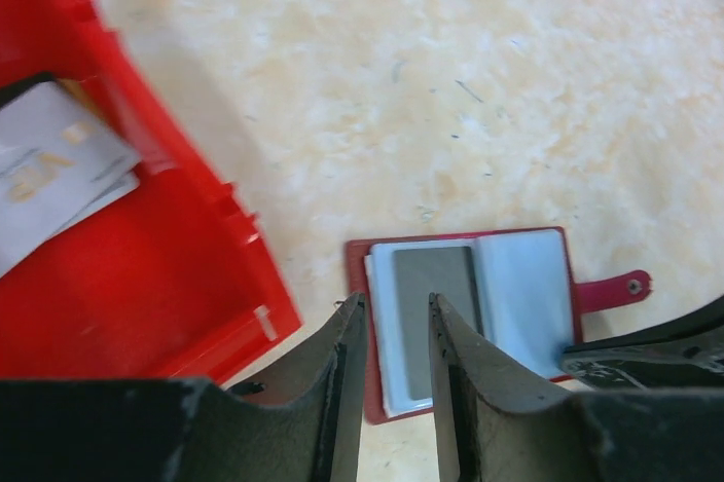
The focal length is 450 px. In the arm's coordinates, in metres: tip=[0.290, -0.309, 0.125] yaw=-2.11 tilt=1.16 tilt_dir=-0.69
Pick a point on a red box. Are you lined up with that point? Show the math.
Red box: pixel (159, 288)
Where the gripper would land, going straight down: (335, 330)
Error right in the image ≈ -0.090 m
Error up in the image ≈ 0.017 m
Image right, in the arm's axes = (cos(yaw), sin(yaw)) = (cos(-2.11), sin(-2.11)) = (-0.513, -0.858)
Image up, in the arm's axes = (-sin(yaw), cos(yaw)) = (0.858, -0.513)
Move = error right * image right + error up * image up = -0.090 * (-0.513, -0.858) + 0.017 * (0.858, -0.513) = (0.061, 0.068) m
Target = tip + move = (0.290, -0.309) + (0.061, 0.068) = (0.351, -0.241) m
Distance to move = sqrt(0.061^2 + 0.068^2) = 0.091 m
Lined up (within 0.02 m)? 0.091 >= 0.02, so no
